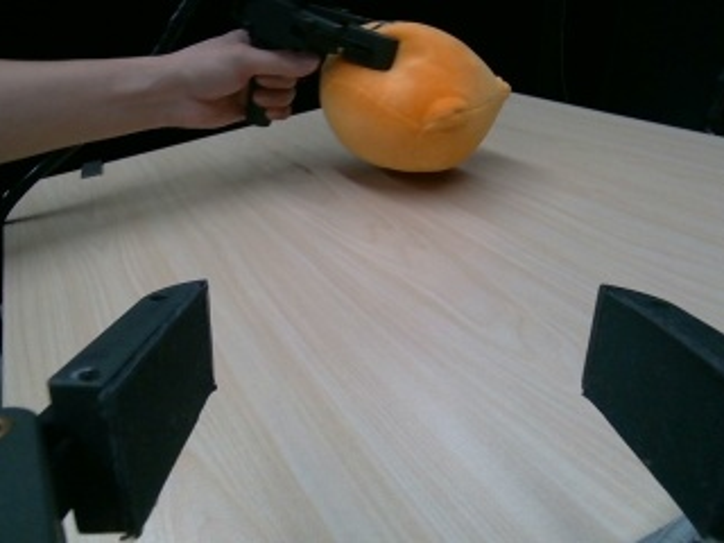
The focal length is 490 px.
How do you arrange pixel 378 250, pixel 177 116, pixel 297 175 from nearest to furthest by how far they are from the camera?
1. pixel 378 250
2. pixel 177 116
3. pixel 297 175

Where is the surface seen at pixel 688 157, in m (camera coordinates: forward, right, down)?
(0.435, 0.286, -0.100)

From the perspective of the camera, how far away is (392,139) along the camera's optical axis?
0.375 m

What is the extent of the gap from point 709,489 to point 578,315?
0.205 meters

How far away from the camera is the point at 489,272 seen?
12.10 inches

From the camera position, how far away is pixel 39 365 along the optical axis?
0.857 feet

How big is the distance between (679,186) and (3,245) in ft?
1.770

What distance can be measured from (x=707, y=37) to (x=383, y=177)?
1.349 m

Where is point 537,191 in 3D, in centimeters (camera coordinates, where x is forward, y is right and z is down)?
(40.0, 14.1, -6.5)

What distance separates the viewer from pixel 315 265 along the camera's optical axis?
328 millimetres

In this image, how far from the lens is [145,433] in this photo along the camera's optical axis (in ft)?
0.231

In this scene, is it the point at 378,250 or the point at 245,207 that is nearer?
the point at 378,250

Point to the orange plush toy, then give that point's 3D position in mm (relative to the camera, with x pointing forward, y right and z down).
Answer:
(410, 96), at (356, 35, -127)

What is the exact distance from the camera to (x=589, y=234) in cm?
33.7

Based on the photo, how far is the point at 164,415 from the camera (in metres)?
0.077

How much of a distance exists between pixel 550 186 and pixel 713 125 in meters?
1.443

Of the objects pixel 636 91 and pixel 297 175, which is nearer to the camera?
pixel 297 175

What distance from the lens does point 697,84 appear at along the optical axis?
1.366 metres
